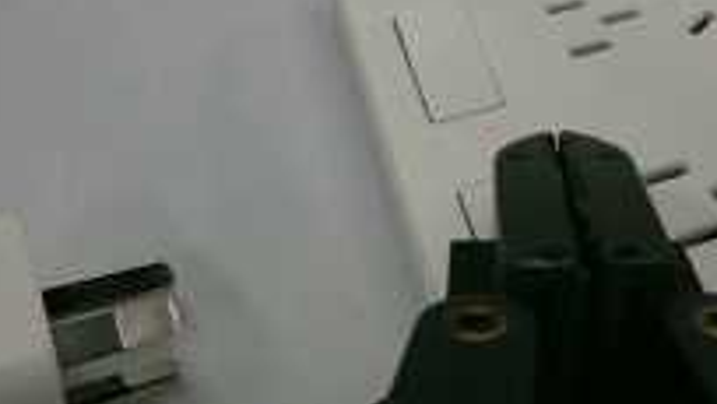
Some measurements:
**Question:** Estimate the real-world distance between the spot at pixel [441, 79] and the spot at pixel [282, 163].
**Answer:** 4 cm

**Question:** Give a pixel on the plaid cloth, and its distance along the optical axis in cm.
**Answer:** Not in the image

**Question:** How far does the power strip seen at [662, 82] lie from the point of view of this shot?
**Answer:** 13 cm

